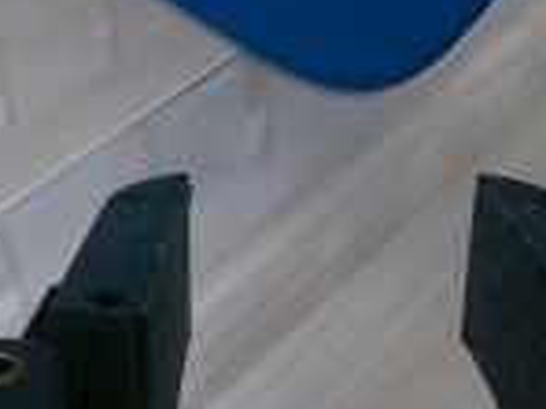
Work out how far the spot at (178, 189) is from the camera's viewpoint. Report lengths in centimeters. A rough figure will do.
11
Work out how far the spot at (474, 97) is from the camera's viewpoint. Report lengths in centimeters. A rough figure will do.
28
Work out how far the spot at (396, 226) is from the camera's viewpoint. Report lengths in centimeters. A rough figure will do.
25
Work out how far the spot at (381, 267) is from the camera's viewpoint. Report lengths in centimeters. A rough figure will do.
24
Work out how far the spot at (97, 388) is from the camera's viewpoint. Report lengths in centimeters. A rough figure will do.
8
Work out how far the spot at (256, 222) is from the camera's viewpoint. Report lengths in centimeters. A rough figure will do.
24
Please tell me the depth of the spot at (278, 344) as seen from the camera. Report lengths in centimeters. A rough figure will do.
22
